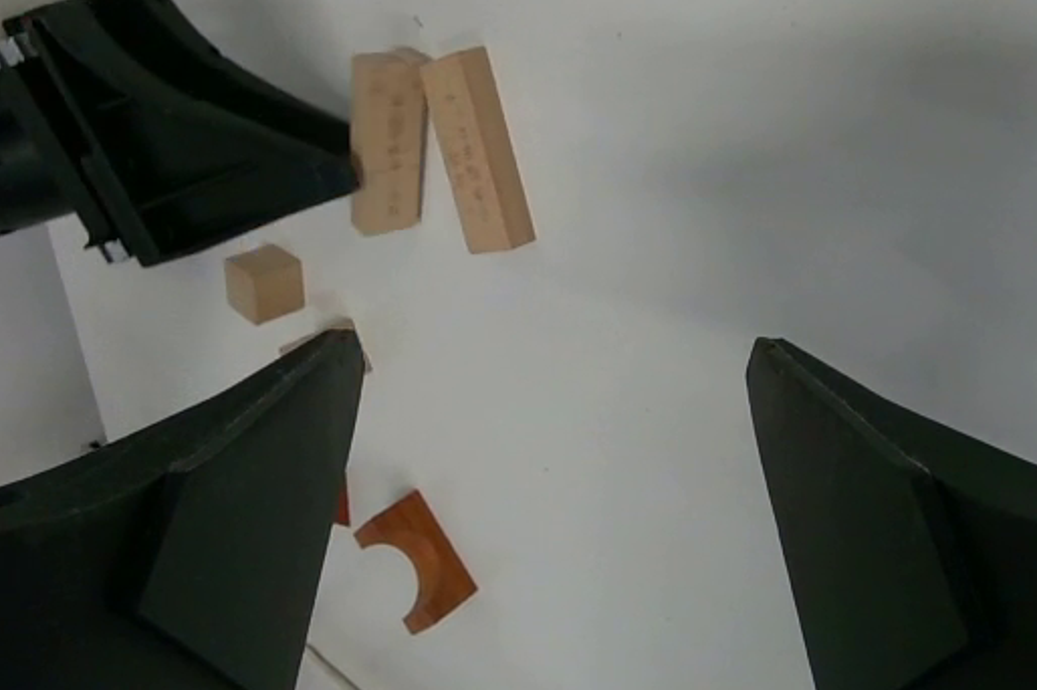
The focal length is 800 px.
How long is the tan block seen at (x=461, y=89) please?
close to 7.4 centimeters

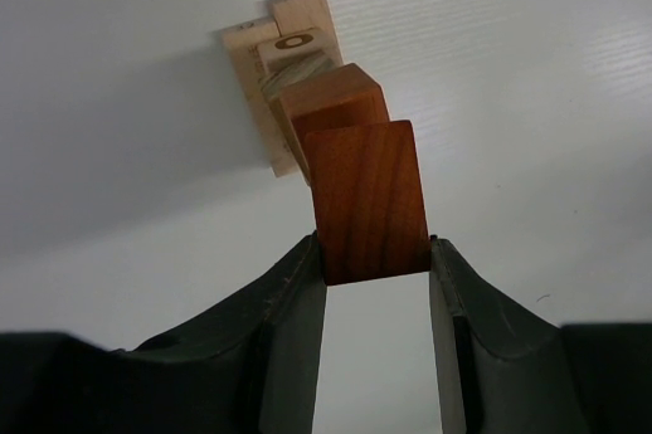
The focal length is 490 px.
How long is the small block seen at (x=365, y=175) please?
close to 4.3 centimeters

